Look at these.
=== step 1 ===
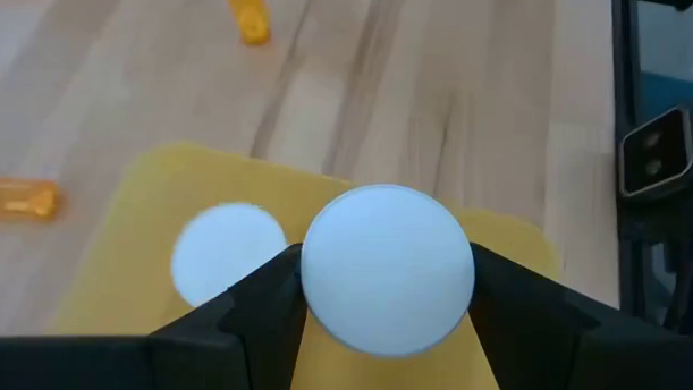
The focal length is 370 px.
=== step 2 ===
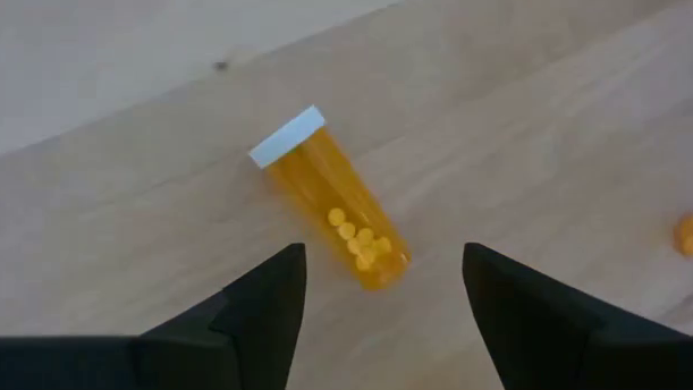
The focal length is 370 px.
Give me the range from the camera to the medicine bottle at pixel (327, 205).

~5.2 inches

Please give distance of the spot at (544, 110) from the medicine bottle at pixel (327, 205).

~4.2 inches

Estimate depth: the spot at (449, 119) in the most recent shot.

~5.9 inches

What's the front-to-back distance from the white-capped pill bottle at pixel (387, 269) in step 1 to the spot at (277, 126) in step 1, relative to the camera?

~5.9 inches

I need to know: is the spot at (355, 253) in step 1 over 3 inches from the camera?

Yes

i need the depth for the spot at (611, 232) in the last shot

~6.9 inches

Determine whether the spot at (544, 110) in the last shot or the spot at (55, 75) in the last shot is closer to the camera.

The spot at (55, 75) in the last shot

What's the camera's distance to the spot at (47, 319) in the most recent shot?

~4.7 inches

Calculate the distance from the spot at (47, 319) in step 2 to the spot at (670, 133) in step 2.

~10.9 inches

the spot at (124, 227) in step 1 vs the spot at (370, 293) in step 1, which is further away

The spot at (124, 227) in step 1

